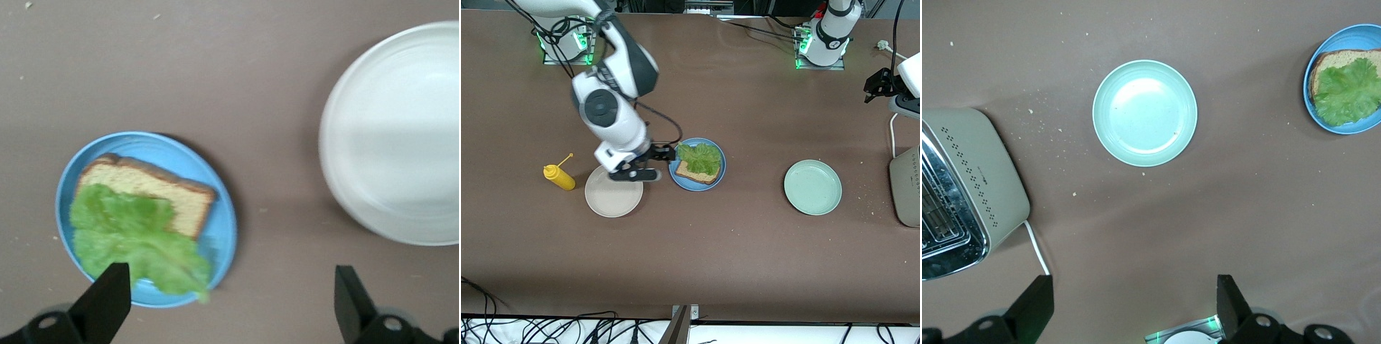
> Measure the gap from the fingertips to the blue plate at pixel (224, 235).
20.1 cm
> Robot, is the bread at pixel (163, 189) under 30 cm from your finger tips? Return a boolean.
true
> from the fingertips, is the lettuce at pixel (131, 238) under 10 cm away
Return a boolean.
false
